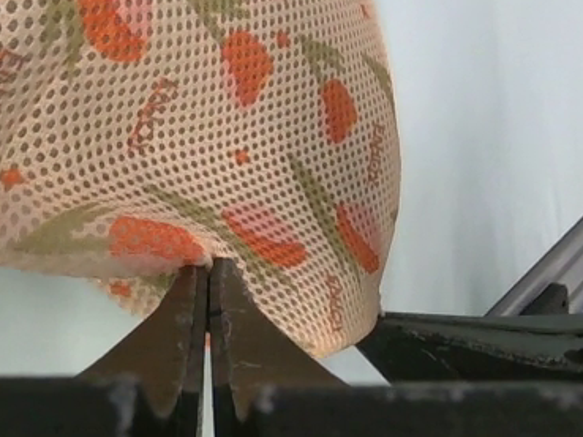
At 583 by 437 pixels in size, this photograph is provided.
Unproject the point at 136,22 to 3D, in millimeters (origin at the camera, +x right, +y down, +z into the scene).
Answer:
(-38, -49, 148)

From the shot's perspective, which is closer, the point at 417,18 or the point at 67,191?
the point at 67,191

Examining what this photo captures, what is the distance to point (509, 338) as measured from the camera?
22.1 cm

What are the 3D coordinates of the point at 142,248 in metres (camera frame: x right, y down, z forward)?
(-0.035, 0.007, 0.143)

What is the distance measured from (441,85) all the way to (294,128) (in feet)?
0.611

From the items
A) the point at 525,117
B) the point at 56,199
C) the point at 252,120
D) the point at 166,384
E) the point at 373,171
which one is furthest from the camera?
the point at 525,117

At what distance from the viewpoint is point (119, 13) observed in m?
0.144

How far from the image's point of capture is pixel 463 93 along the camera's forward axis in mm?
378

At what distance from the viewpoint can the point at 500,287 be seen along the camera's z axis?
44.6cm

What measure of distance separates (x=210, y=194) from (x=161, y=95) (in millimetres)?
30

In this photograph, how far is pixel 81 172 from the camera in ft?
0.465

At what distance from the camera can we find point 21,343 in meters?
0.183

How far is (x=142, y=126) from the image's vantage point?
0.156m

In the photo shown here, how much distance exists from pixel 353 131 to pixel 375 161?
0.016 meters

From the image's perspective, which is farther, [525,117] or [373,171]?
[525,117]

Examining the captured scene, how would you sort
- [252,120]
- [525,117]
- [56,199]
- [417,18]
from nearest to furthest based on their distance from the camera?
1. [56,199]
2. [252,120]
3. [417,18]
4. [525,117]

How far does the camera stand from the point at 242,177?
0.177 m

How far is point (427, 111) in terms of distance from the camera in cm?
34.8

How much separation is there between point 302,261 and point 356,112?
59mm

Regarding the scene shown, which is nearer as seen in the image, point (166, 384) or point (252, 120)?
point (166, 384)

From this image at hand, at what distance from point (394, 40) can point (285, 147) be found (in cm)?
15.0

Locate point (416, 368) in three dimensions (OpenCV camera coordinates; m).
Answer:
(0.046, 0.056, 0.238)

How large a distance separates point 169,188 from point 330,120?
0.237 feet
